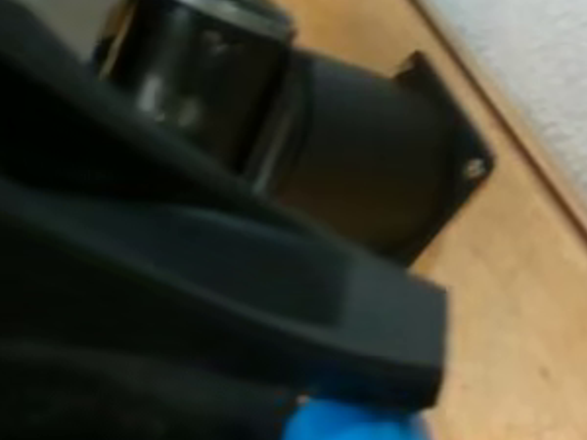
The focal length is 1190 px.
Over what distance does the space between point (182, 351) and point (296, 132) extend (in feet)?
1.111

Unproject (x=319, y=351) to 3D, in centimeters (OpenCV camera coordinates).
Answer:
(0.3, 1.3, 12.1)

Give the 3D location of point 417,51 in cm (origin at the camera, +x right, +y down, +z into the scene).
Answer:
(5.7, -7.7, 54.4)

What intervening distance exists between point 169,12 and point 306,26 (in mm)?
216

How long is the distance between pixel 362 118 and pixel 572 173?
0.279 ft

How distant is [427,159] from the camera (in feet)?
1.636

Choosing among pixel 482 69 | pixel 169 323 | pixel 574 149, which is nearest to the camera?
pixel 169 323

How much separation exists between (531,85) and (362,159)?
7.6 cm

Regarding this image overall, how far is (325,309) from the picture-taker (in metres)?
0.126

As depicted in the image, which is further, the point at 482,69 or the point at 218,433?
the point at 482,69

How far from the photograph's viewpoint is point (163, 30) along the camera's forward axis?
415 millimetres

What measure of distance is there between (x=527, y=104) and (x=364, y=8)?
0.129 metres

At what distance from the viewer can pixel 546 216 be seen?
0.469 meters

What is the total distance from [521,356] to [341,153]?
0.350 feet

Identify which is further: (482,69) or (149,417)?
(482,69)

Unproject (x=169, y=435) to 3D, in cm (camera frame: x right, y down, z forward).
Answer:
(-1.4, 2.4, 13.3)

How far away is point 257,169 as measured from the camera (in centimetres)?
45.7

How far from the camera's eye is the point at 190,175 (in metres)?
0.138

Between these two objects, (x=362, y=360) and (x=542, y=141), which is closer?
(x=362, y=360)

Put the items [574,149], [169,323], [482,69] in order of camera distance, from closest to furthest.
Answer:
[169,323], [574,149], [482,69]

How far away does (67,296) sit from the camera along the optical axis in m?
0.117

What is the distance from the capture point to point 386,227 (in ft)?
1.660

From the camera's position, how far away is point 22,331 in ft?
0.383
